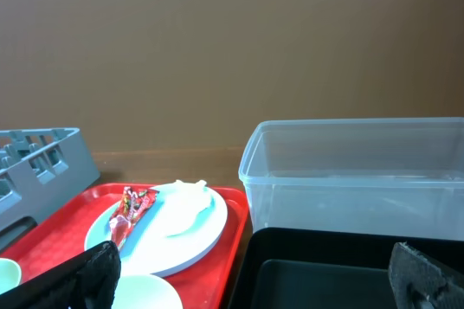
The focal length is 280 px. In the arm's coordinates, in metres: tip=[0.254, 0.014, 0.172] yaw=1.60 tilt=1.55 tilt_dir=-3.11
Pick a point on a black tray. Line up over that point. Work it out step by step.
Black tray: at (312, 269)
Going straight down, the gripper lands: below the picture
Offset right in the picture ≈ 0.049 m
Offset up in the picture ≈ 0.154 m
Picture right, in the arm's axes = (cos(yaw), sin(yaw)) = (cos(1.60), sin(1.60)) = (-0.029, 1.000)
Picture up, in the arm's axes = (-sin(yaw), cos(yaw)) = (-1.000, -0.029)
Move = offset right × picture right + offset up × picture up = 0.049 × (-0.029, 1.000) + 0.154 × (-1.000, -0.029) = (-0.155, 0.045) m
Target = tip + move = (0.254, 0.014) + (-0.155, 0.045) = (0.099, 0.059) m
Distance to move = √((-0.155)² + 0.045²) = 0.161 m
Lined up before moving (within 0.02 m)? 0.161 ≥ 0.02, so no
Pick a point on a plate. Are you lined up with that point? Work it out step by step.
Plate: at (156, 254)
Going straight down, the gripper lands: below the picture
Offset right in the picture ≈ -0.137 m
Offset up in the picture ≈ 0.187 m
Picture right, in the arm's axes = (cos(yaw), sin(yaw)) = (cos(1.60), sin(1.60)) = (-0.029, 1.000)
Picture up, in the arm's axes = (-sin(yaw), cos(yaw)) = (-1.000, -0.029)
Move = offset right × picture right + offset up × picture up = -0.137 × (-0.029, 1.000) + 0.187 × (-1.000, -0.029) = (-0.183, -0.142) m
Target = tip + move = (0.254, 0.014) + (-0.183, -0.142) = (0.071, -0.128) m
Distance to move = √((-0.183)² + (-0.142)²) = 0.232 m
Lined up (within 0.02 m)? 0.232 ≥ 0.02, so no
